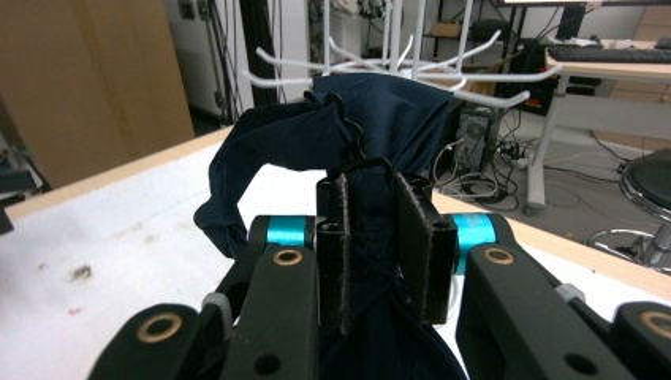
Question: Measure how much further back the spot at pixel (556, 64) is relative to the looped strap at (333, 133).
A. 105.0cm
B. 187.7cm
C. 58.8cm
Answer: A

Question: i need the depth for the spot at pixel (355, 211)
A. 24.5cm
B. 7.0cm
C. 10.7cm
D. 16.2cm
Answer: C

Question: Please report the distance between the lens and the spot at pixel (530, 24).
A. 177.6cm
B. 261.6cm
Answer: B

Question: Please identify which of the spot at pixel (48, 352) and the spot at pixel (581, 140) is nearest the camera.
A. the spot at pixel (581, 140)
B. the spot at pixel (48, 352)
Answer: B

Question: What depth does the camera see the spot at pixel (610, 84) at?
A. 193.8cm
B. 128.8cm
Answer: A

